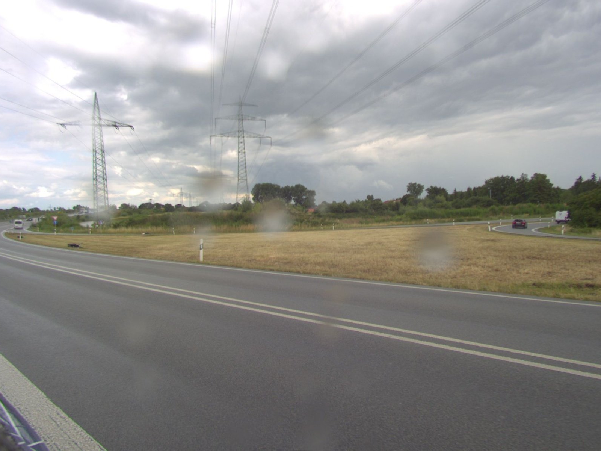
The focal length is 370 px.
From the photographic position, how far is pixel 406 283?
992cm

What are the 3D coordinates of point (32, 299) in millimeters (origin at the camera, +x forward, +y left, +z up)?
(8120, 5782, -1555)

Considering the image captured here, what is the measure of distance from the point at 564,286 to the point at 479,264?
4.07 m

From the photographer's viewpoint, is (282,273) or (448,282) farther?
(282,273)

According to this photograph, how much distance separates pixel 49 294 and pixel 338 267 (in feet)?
30.1

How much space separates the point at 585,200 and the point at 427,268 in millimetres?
52742

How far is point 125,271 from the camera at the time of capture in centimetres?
1415

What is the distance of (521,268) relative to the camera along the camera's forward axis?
1181 centimetres

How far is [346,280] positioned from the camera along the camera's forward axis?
1038 cm

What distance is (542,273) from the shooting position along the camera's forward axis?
10.8 m

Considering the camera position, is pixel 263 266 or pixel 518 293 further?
pixel 263 266

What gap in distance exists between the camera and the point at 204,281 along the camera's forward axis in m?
10.6

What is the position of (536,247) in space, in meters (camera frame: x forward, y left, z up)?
(19.50, -12.31, -1.09)

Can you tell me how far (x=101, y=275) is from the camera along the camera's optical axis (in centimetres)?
1261

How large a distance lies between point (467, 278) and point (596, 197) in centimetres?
5521

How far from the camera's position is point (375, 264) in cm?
1440

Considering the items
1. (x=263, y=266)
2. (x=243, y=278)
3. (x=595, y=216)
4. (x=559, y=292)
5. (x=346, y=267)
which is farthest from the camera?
(x=595, y=216)

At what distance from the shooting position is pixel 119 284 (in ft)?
33.4

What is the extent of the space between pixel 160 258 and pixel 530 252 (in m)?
18.7

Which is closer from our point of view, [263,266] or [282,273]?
[282,273]

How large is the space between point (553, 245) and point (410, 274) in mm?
13759

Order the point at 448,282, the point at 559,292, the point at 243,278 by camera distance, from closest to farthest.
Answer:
1. the point at 559,292
2. the point at 448,282
3. the point at 243,278

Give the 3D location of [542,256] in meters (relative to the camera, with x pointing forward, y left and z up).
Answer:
(14.74, -9.56, -1.19)
